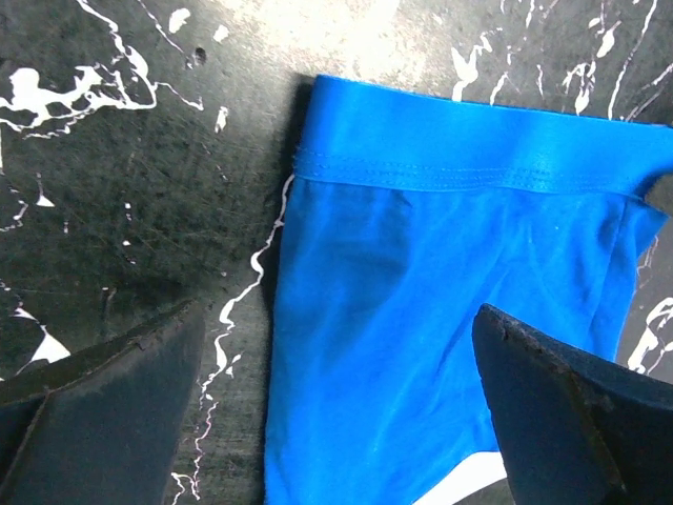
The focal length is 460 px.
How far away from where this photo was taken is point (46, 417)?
2.79 inches

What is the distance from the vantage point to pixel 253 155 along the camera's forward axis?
147 mm

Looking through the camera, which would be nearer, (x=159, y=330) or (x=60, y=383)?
(x=60, y=383)

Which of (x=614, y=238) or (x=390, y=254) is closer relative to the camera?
(x=390, y=254)

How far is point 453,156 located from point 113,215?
11.0 cm

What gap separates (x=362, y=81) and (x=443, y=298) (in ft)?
0.302

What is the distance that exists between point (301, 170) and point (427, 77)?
0.177ft

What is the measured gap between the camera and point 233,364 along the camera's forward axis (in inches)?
6.96

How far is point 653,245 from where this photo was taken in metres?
0.229

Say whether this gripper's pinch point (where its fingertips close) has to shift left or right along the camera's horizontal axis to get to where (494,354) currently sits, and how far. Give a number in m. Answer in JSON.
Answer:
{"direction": "right", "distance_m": 0.044}

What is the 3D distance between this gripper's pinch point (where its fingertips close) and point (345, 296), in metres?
0.021

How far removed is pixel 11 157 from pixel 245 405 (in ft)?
0.394

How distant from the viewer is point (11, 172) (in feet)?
0.419

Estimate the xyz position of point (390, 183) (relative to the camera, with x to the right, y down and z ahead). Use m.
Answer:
(0.018, -0.023, 0.152)

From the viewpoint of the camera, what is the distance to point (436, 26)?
0.148m

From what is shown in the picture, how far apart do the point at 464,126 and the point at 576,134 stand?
0.166ft

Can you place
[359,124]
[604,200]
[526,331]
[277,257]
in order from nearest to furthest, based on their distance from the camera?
[526,331], [359,124], [277,257], [604,200]

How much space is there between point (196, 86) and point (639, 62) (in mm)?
172

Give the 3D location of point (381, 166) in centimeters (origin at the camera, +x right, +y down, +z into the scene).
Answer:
(1.5, -2.8, 14.7)

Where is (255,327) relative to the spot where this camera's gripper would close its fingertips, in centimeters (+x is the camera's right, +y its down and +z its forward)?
(-3.1, 0.9, 2.4)

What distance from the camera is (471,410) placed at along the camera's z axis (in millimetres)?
223

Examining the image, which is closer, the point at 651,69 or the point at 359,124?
the point at 359,124

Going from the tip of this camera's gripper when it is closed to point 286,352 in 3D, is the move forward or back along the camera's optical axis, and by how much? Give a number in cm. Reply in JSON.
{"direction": "forward", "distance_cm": 2.5}

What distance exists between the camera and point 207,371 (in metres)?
0.175

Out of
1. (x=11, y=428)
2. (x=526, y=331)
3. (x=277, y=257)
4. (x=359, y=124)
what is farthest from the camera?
(x=277, y=257)

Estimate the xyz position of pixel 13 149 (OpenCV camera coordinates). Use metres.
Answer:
(-0.089, -0.028, 0.126)

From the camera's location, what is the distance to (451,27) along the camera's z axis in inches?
5.92
